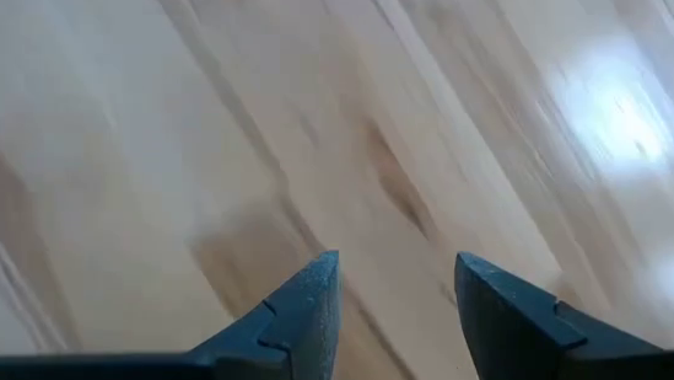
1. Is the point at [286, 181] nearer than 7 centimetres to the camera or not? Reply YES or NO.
NO
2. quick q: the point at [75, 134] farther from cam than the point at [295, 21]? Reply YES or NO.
NO
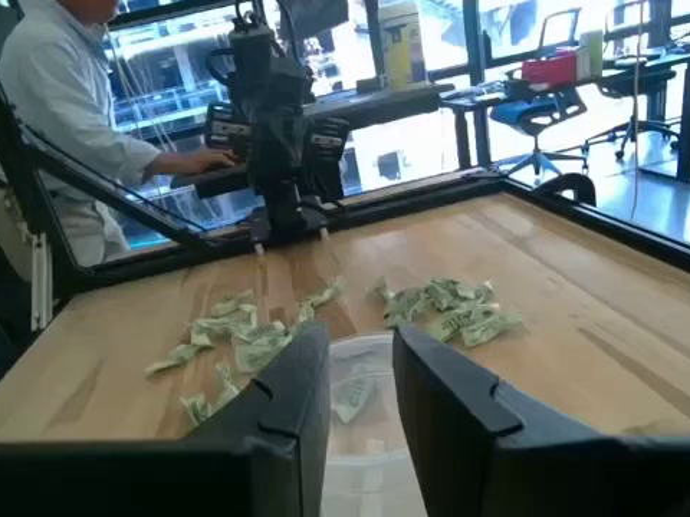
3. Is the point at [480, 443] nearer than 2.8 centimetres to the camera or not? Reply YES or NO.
NO
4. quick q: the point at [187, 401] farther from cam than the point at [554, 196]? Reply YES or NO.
NO
